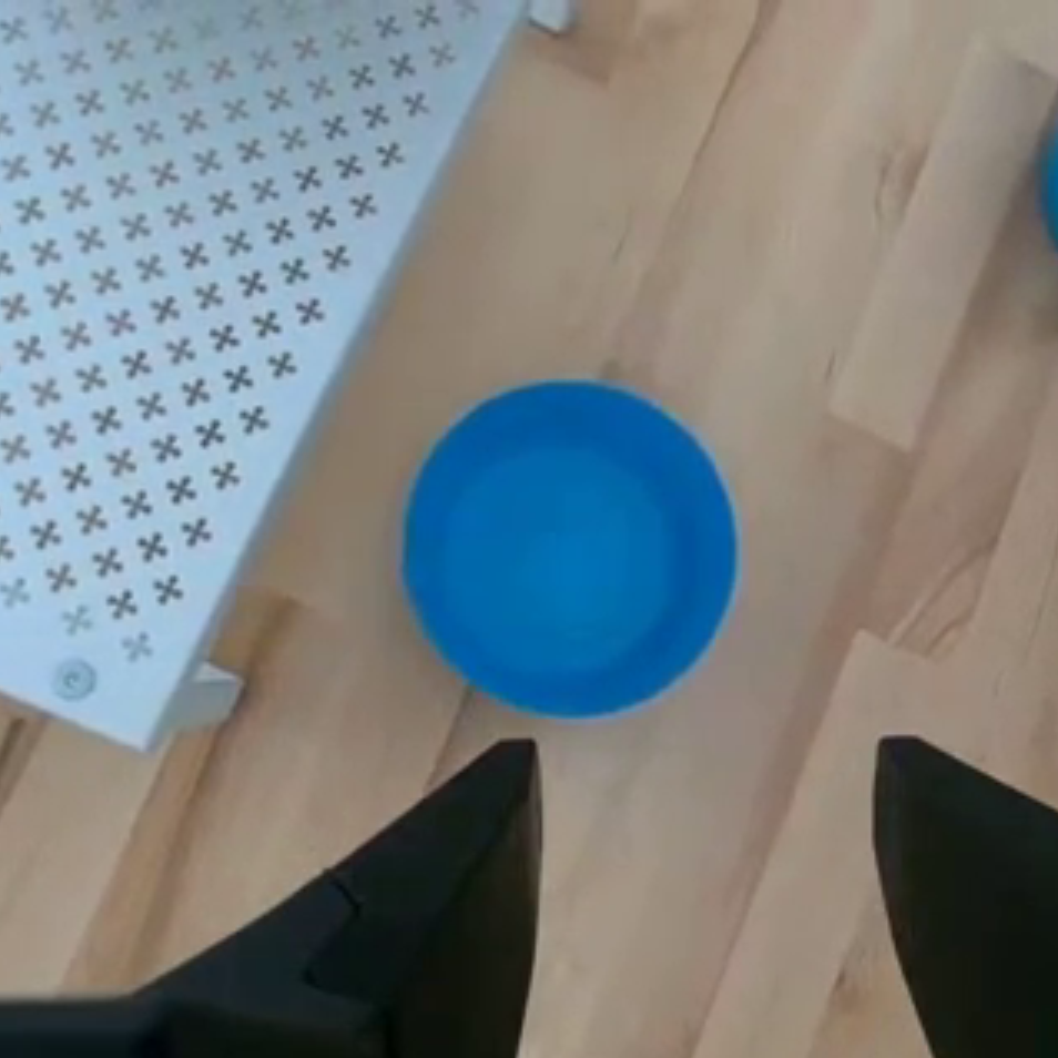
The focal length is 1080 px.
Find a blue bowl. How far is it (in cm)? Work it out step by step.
Pixel: (567, 537)
Opposite edges: (407, 550), (733, 550)
Apparent span = 733 - 407 = 326 px
Physical span: about 11.9 cm
Depth = focal length * physical span / apparent span = 1080 * 11.9 / 326 = 39.4 cm
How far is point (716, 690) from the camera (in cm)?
43.9
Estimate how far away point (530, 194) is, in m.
0.43
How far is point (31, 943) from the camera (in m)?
0.38
